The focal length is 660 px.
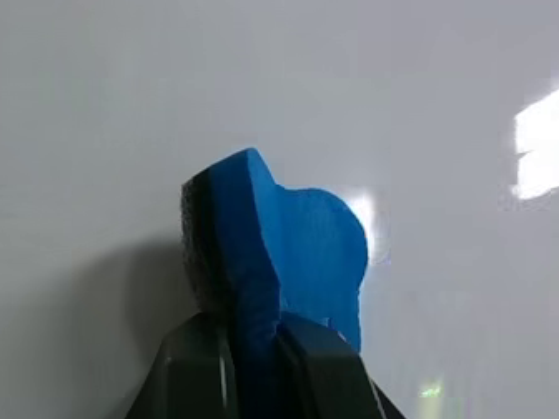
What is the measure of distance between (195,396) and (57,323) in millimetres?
43

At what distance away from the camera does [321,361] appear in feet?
0.247

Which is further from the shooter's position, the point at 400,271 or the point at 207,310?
the point at 400,271

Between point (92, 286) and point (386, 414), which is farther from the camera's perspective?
point (92, 286)

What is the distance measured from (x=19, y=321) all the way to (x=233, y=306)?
0.120 ft

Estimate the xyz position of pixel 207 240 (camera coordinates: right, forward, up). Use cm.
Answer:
(-1.1, 9.7, -0.5)

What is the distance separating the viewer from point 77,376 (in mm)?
97

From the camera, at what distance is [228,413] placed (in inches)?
2.56

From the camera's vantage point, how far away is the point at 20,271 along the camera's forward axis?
10.3 centimetres

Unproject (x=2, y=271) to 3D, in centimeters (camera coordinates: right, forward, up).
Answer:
(-4.5, 10.2, -1.0)

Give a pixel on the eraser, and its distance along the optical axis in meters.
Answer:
[286, 240], 0.101 meters

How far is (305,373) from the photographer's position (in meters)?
0.073

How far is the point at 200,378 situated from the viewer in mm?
69

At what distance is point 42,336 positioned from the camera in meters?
0.099

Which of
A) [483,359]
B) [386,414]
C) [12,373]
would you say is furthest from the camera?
[483,359]

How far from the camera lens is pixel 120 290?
0.106 metres
